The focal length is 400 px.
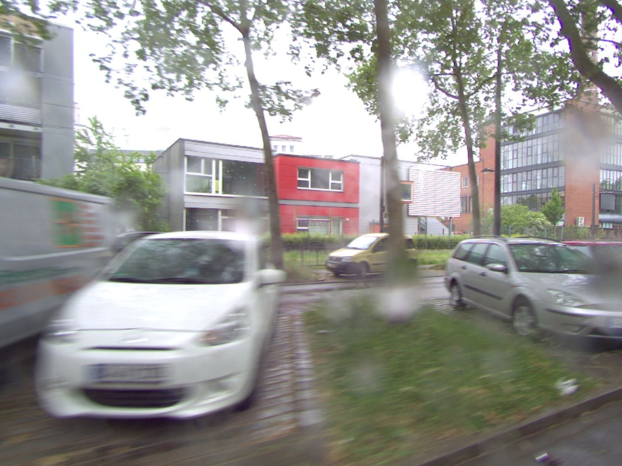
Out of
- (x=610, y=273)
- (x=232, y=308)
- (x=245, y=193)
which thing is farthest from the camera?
(x=245, y=193)

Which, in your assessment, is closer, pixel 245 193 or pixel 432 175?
pixel 245 193

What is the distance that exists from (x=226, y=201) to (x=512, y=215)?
3169cm

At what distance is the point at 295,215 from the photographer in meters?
30.1

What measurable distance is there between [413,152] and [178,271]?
20332mm

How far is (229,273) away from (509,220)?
4519 cm

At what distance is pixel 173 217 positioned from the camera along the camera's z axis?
28.4 meters

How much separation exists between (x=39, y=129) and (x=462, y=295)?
78.8 ft

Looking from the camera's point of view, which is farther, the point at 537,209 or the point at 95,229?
the point at 537,209

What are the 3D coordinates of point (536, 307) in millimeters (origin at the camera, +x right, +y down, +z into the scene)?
(3062, 978, 5482)

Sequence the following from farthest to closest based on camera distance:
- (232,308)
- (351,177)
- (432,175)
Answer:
1. (432,175)
2. (351,177)
3. (232,308)

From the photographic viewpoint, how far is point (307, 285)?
488 inches

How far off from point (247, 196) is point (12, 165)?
1446 centimetres

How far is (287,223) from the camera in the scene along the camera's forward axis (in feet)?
97.3

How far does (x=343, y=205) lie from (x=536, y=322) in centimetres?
2656

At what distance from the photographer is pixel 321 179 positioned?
1388 inches

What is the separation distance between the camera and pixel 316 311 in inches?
296

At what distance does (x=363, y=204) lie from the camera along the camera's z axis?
33.3 metres

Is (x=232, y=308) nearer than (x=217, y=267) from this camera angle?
Yes

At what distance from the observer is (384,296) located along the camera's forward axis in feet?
23.3

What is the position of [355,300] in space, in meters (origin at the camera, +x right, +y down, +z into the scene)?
(0.83, 1.22, 7.56)

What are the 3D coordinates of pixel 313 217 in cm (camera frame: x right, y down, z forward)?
(15, -114, 3104)

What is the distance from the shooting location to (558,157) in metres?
50.5
